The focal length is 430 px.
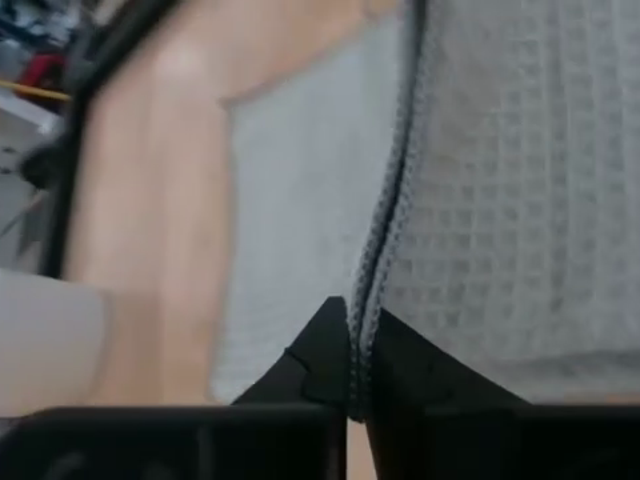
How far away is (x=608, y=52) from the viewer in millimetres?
141

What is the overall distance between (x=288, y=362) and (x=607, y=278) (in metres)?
0.103

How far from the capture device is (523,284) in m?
0.138

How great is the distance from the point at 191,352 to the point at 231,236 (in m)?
0.068

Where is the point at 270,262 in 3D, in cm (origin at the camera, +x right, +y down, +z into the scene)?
(-2.5, 1.1, 21.9)

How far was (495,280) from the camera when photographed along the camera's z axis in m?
0.144

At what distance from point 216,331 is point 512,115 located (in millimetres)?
172

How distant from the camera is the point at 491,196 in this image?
15.2 cm

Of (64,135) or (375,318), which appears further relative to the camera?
(64,135)

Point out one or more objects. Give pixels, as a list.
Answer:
- grey cloth (395, 254)

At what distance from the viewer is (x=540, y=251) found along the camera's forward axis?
13.8 cm

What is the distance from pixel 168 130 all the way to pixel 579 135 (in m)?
0.291

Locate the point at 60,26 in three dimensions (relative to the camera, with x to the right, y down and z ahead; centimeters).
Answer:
(-194.8, -160.7, 318.8)

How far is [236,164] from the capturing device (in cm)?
26.5

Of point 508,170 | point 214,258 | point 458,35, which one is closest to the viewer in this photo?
point 508,170

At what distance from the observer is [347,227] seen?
194 mm

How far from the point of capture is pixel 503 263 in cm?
14.4

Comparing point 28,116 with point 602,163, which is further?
point 28,116
